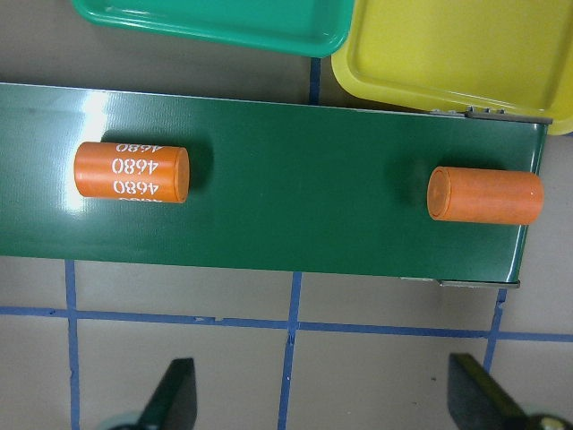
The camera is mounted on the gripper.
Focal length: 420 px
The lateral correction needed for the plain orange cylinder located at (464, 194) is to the right.
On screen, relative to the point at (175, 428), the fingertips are higher.
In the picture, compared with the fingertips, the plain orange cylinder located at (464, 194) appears higher.
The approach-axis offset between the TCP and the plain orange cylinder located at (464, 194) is 7.4 inches.
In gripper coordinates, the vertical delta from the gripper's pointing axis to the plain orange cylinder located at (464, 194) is 2.1 inches up.
